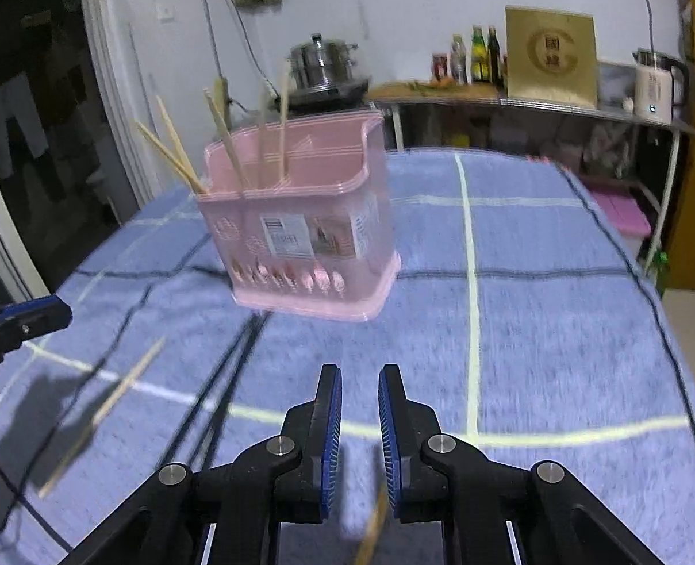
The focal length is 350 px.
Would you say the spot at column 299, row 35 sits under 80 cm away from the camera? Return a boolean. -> False
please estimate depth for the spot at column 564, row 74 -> 78.7 cm.
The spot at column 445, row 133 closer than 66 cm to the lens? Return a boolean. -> False
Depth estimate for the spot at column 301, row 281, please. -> 28.2 cm.
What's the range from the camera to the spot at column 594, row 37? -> 66.4 cm.
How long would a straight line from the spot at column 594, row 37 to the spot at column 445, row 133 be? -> 76.1 cm.
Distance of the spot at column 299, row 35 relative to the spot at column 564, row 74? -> 120.3 cm.
